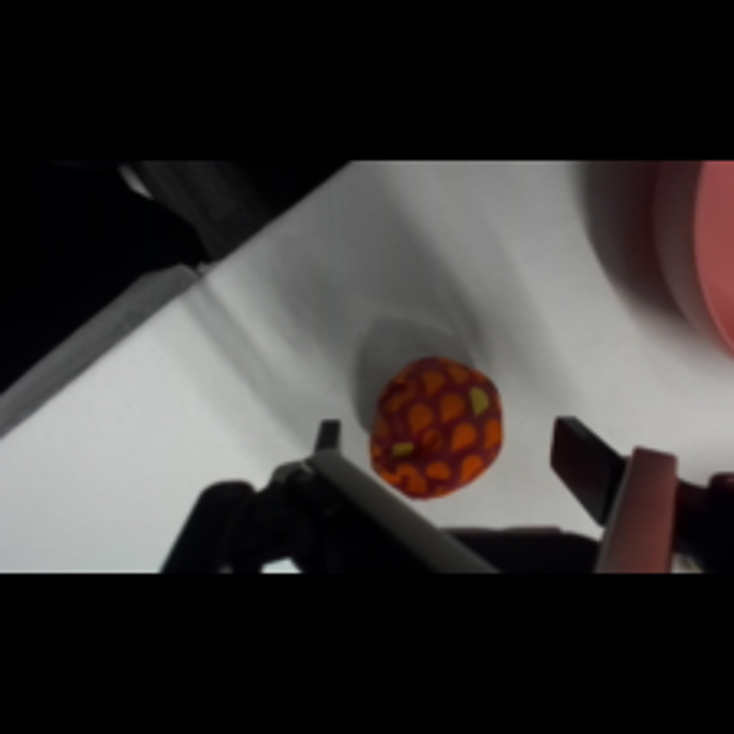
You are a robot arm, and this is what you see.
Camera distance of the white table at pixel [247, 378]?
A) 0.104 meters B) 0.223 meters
B)

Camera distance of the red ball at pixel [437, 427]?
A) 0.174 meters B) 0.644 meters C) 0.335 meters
A)

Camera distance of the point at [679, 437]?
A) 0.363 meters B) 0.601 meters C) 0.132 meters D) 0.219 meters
D)

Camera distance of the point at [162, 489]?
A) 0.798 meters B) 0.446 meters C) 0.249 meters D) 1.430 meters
C)

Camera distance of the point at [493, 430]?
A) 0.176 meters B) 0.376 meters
A)

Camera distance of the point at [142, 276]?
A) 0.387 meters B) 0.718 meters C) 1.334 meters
B)

